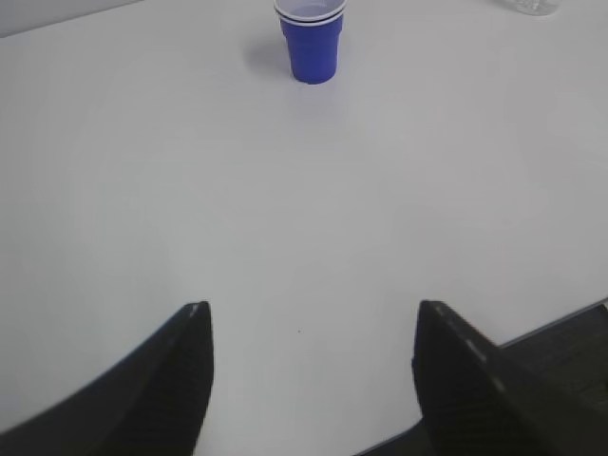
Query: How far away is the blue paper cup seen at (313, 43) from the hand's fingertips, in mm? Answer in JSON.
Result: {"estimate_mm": 401}
